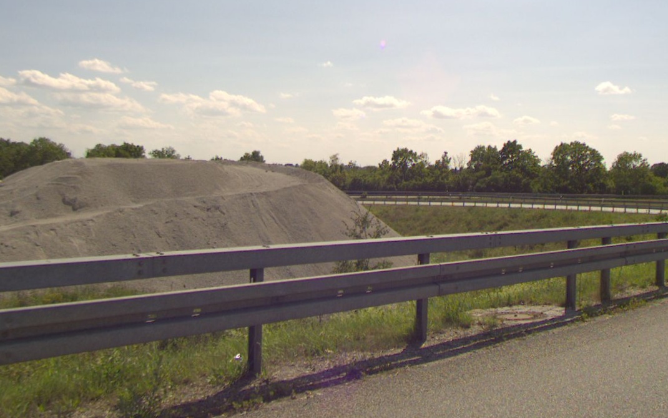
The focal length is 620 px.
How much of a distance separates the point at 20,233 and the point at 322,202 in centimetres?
2231

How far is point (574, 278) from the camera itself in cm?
830

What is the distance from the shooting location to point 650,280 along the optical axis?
10.1 meters

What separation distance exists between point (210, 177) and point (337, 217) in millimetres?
12817

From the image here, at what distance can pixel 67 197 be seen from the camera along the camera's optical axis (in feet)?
145

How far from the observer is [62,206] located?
4369 centimetres

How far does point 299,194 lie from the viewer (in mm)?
48914

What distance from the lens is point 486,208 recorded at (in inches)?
3142

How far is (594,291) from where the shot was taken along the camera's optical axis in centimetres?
885

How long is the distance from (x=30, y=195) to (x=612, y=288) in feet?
141

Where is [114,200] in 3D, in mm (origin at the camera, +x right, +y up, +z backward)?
(-16250, 633, -45928)

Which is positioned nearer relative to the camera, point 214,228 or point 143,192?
point 214,228

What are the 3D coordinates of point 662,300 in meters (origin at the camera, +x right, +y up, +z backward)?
(4.45, -1.19, -8.44)

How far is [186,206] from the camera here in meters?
42.4

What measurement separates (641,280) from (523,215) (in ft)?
208

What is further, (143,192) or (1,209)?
(143,192)

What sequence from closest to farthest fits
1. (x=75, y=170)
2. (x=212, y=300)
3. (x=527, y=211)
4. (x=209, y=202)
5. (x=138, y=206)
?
(x=212, y=300) < (x=138, y=206) < (x=209, y=202) < (x=75, y=170) < (x=527, y=211)

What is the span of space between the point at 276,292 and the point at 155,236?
832cm

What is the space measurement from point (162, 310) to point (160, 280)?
3888 millimetres

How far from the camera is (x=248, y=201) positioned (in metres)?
45.7

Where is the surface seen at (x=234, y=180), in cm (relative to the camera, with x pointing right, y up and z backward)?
(-911, 255, -5631)

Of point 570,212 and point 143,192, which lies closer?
point 143,192

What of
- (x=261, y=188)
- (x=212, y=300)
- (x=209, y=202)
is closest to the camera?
(x=212, y=300)
